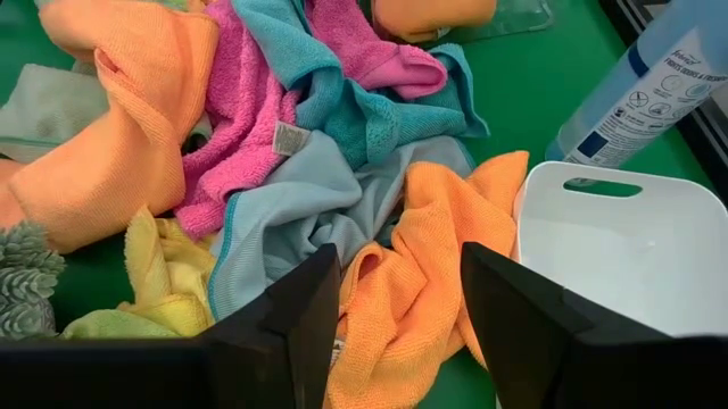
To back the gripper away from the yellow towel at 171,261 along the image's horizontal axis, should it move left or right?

right

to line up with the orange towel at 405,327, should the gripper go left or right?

right

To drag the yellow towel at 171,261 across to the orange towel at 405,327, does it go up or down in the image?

down

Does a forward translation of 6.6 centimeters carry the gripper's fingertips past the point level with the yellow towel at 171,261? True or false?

false

